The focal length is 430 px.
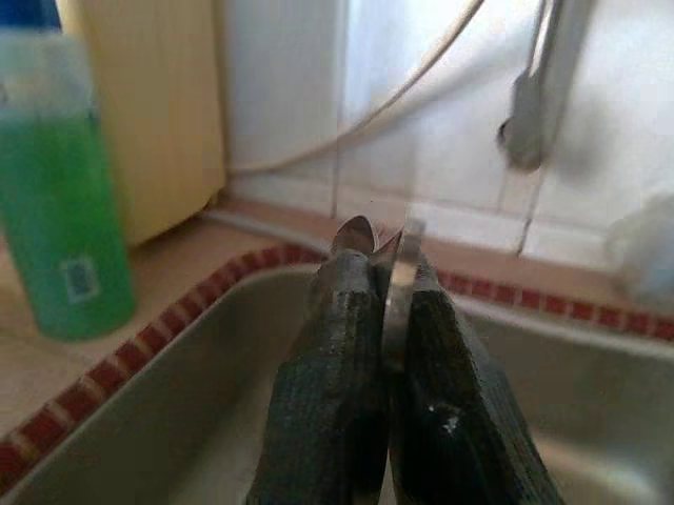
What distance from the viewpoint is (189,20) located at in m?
0.352

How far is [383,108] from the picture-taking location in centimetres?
38.0

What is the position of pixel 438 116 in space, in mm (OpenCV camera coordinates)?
(88, -113, 366)

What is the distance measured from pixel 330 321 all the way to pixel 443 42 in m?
0.335

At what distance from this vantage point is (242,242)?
383 mm

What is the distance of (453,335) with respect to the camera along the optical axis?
0.206 feet

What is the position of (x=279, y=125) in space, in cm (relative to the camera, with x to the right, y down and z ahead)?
(-5.5, -11.9, 41.8)

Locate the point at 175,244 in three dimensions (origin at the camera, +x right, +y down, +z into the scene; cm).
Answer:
(-13.8, -0.2, 36.6)

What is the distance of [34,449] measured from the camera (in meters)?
0.204

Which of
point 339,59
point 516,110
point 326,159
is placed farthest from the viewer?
point 326,159

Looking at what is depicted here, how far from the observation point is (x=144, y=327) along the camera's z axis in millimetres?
277

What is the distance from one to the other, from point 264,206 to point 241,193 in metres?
0.033

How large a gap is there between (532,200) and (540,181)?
18mm

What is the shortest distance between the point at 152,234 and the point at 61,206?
128 mm

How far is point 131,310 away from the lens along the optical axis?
0.284m

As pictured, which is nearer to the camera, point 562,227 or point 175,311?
point 175,311

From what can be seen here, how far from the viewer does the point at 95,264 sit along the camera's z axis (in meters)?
0.250

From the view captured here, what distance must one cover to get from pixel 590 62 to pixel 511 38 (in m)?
0.061

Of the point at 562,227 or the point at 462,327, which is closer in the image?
the point at 462,327

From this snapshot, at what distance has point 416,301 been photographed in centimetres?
6.8

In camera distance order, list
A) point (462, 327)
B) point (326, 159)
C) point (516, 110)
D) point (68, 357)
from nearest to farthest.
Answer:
point (462, 327) → point (68, 357) → point (516, 110) → point (326, 159)

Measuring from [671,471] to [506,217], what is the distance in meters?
0.228

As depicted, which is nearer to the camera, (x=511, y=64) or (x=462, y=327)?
(x=462, y=327)
